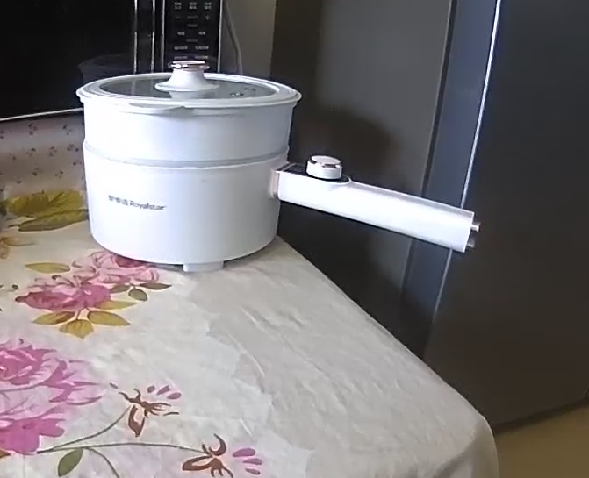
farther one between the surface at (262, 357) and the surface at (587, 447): The surface at (587, 447)
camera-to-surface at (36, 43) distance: 599 mm
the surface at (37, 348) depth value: 403 mm
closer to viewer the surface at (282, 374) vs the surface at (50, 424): The surface at (50, 424)
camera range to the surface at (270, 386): 391 mm
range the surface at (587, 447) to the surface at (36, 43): 1015 mm
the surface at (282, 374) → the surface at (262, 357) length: 25 mm
